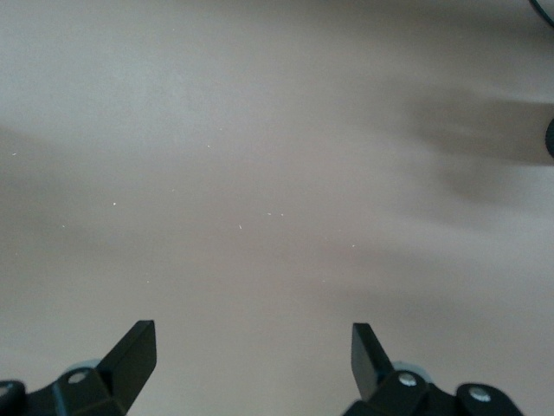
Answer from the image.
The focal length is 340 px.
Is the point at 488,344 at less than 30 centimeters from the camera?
no
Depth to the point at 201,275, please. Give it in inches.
Around 23 inches.
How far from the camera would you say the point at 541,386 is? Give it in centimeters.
I'd estimate 59 centimeters.
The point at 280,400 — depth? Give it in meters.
It's about 0.61 meters away.
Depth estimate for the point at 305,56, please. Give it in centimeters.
I'd estimate 53 centimeters.
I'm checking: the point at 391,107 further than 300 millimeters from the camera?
yes
